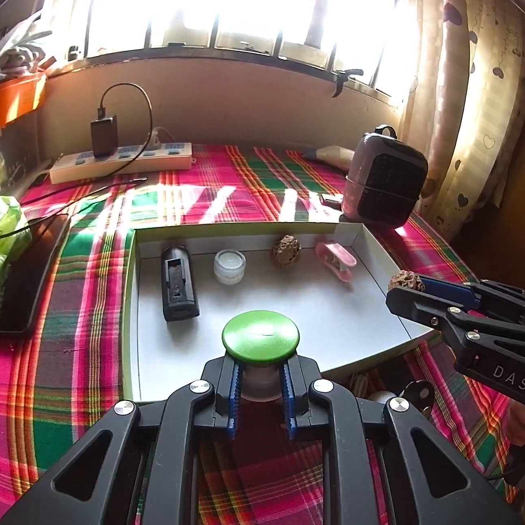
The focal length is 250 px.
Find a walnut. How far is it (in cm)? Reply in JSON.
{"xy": [285, 252], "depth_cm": 22.0}
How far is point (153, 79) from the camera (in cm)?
35.4
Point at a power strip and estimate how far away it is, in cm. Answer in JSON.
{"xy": [175, 155], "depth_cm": 34.2}
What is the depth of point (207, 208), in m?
0.291
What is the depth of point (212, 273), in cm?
21.8
